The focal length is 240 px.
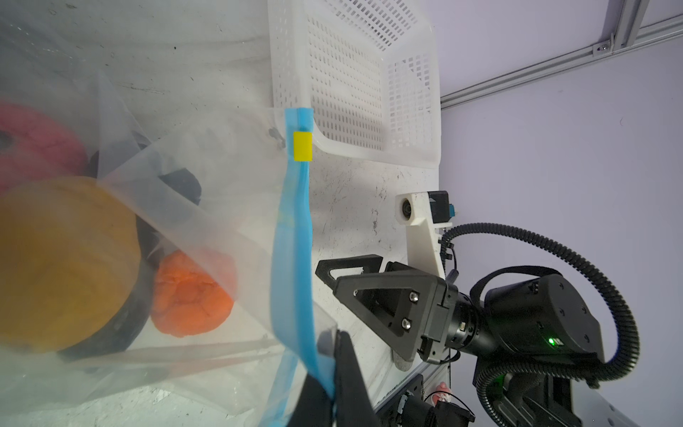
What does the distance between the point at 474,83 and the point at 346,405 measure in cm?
86.5

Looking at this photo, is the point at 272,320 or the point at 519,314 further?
the point at 519,314

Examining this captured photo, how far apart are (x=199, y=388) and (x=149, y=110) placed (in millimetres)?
259

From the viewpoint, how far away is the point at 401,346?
0.191 m

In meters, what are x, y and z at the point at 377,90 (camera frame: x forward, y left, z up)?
(0.497, -0.087, 0.231)

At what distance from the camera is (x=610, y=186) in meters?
0.548

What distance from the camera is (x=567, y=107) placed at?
0.602m

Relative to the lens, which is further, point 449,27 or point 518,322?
point 449,27

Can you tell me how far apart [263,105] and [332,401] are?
1.021 ft

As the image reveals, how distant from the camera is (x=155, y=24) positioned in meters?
0.227

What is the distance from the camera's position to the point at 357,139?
17.51 inches

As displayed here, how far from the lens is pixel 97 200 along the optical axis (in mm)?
180

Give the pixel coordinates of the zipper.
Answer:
[292,241]

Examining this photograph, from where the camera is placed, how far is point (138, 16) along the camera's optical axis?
21.8 centimetres

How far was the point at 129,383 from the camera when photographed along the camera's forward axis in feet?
0.674

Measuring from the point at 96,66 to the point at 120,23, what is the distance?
4.4 cm

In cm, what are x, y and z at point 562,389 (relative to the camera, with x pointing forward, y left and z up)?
(23.6, -22.5, -16.6)

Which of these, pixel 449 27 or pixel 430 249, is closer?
pixel 430 249
